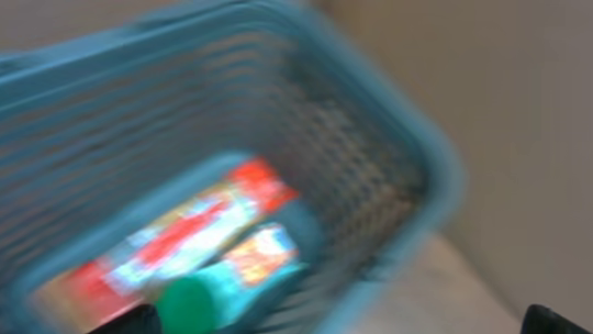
<question>Which side of the image centre has room free of the basket at column 130, row 110, left or right? Return JSON.</question>
<answer>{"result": "right"}</answer>
<question>Would an arrow drawn from the gripper pointing away from the green lid aim to the left or right? Return JSON.</question>
<answer>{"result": "right"}</answer>
<question>For a grab at the centre of this view, which way would the grab be too far relative to the green lid, left or right? Return JSON.</question>
<answer>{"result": "right"}</answer>
<question>The basket at column 130, row 110 would fall on which page of a book spread, left or right, if the image is printed as-is? Return JSON.</question>
<answer>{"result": "left"}</answer>
